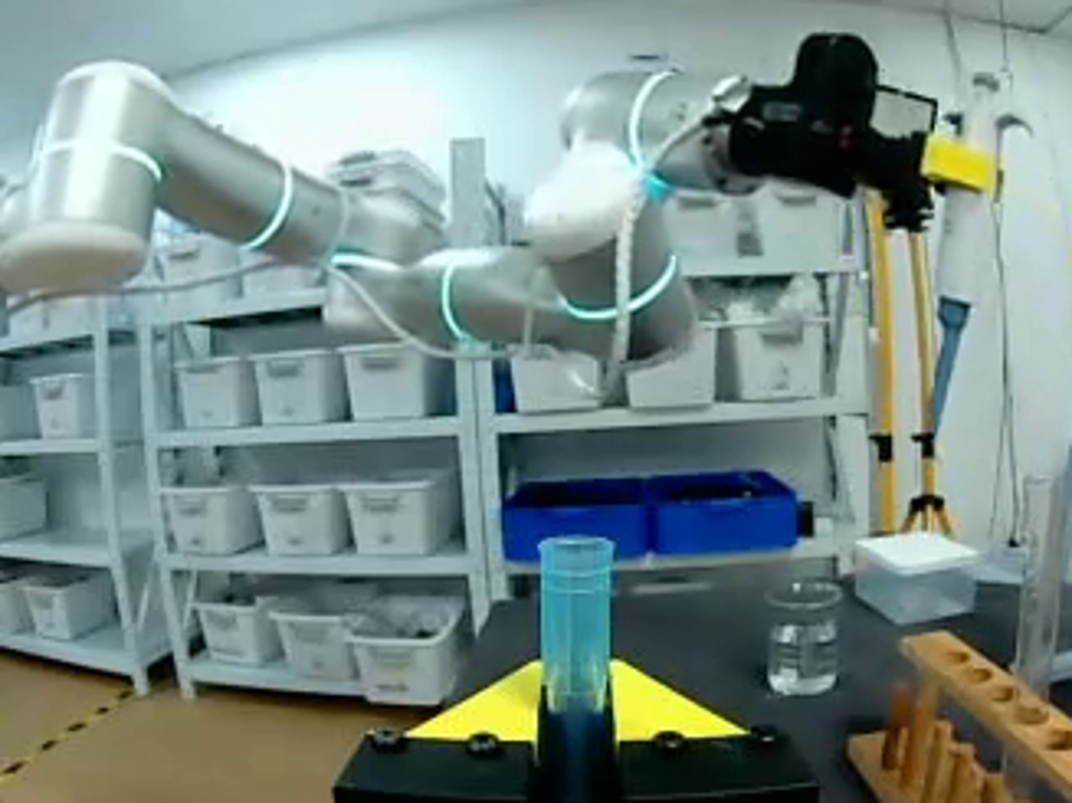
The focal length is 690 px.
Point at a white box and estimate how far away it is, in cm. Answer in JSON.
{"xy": [404, 512], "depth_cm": 201.2}
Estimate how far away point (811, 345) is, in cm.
188.1
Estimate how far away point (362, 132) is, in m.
2.515
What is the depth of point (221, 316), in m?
2.044
